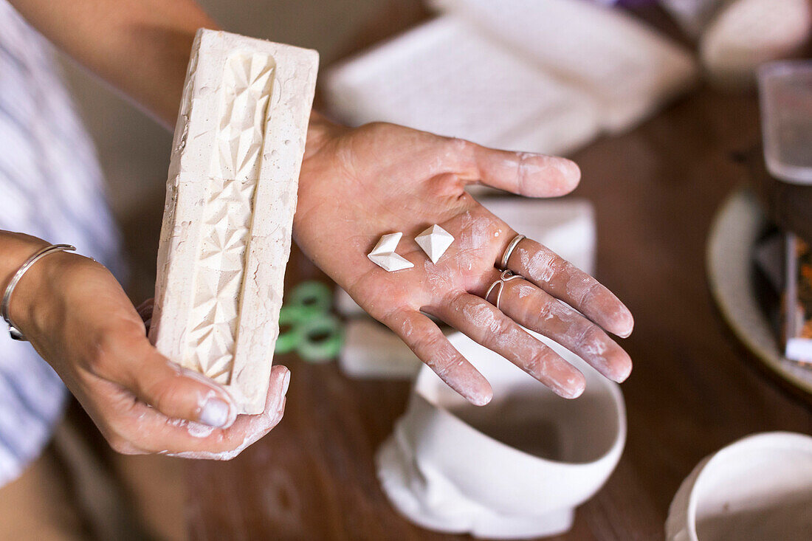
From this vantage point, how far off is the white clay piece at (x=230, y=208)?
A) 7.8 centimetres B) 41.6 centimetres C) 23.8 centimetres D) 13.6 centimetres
B) 41.6 centimetres
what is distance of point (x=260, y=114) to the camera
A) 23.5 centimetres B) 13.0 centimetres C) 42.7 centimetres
C) 42.7 centimetres
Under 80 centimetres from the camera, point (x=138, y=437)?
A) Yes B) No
A) Yes
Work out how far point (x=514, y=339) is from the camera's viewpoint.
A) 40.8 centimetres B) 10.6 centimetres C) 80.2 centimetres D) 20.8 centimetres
A) 40.8 centimetres
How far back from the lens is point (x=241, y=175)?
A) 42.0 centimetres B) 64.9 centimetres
A) 42.0 centimetres
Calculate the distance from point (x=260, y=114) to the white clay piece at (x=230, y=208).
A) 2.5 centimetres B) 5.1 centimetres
B) 5.1 centimetres
